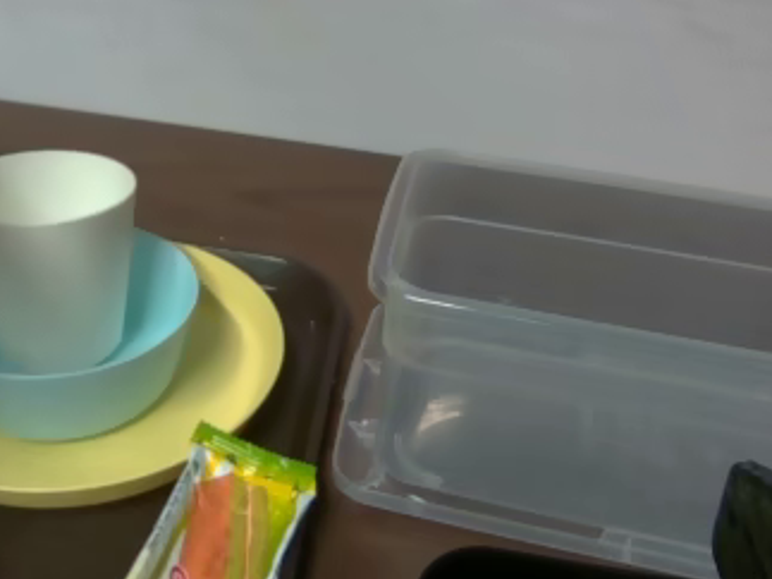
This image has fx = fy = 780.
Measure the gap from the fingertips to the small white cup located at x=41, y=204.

28cm

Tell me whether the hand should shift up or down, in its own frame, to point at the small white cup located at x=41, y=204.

down

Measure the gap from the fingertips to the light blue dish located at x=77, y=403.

22cm

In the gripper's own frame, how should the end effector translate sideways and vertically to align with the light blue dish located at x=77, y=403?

left by 9cm; down by 11cm

